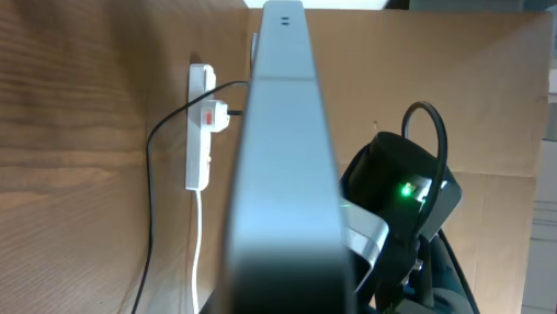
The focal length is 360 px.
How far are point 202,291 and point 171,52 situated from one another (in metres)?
0.484

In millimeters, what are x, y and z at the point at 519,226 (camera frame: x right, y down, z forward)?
(622, 180, 932)

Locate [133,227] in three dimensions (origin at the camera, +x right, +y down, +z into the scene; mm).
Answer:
(-171, 83, 418)

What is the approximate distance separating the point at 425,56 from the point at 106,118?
0.823m

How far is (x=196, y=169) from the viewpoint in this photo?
0.577 m

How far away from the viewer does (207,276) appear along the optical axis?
759 millimetres

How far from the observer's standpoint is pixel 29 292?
0.266m

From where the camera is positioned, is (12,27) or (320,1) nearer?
(12,27)

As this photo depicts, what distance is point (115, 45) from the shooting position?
34.9 cm

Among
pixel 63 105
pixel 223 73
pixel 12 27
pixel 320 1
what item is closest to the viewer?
pixel 12 27

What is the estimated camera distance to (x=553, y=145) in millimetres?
2864

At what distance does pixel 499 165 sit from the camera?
0.920m

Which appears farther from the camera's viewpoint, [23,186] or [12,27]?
[23,186]

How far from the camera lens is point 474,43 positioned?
2.946 feet

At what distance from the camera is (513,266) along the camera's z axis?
94.3 cm

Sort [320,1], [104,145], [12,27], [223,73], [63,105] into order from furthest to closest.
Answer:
1. [320,1]
2. [223,73]
3. [104,145]
4. [63,105]
5. [12,27]

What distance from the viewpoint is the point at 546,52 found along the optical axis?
878mm

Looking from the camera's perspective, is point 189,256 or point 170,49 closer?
point 170,49

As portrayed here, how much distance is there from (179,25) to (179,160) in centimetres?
20.0

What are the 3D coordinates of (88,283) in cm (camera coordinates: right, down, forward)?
(-18.2, 12.0, 33.9)

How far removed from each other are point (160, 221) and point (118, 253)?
0.106 m

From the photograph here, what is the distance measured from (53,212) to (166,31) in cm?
27.8

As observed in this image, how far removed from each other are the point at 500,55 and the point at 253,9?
25.62 inches
